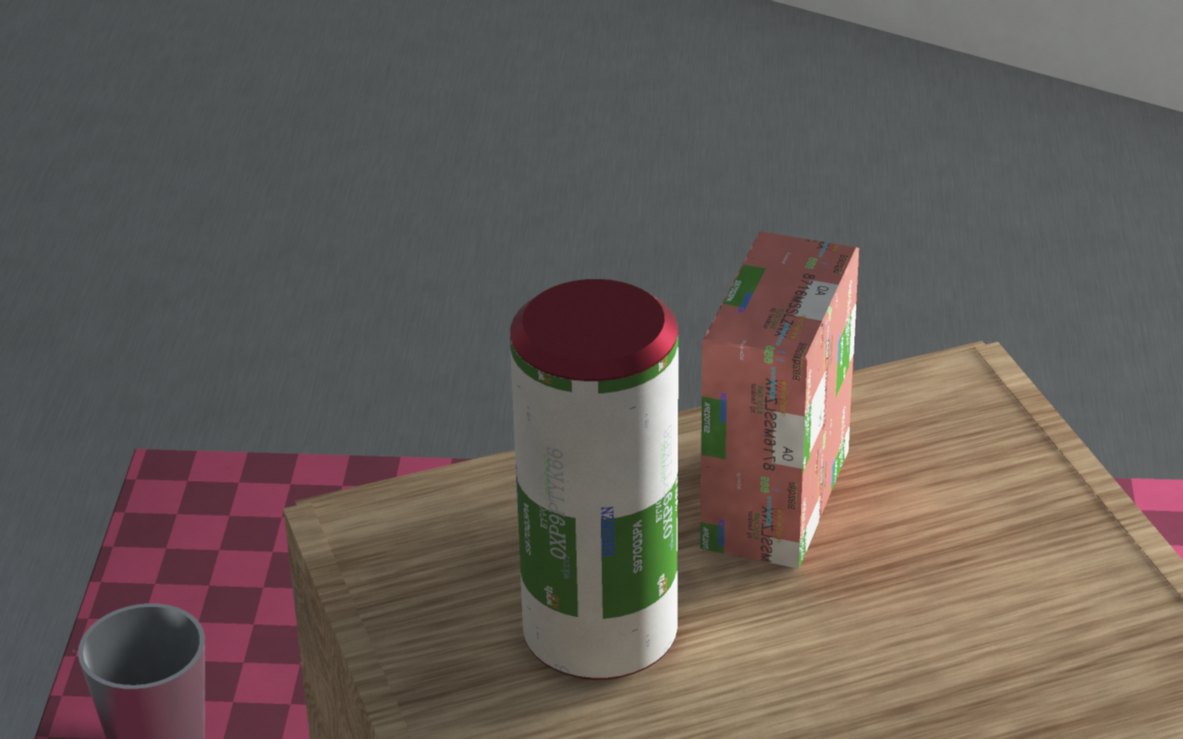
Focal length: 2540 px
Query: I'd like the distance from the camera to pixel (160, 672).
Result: 1.58 m
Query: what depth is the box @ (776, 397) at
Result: 0.86 m
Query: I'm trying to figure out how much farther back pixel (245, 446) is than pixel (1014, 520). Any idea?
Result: 2.39 m
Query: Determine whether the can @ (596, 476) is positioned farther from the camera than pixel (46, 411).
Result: no
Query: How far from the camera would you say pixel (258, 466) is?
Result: 1.84 m
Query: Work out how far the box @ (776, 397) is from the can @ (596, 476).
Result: 0.09 m
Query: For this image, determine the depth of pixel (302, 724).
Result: 1.62 m
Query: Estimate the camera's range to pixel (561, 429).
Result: 0.80 m
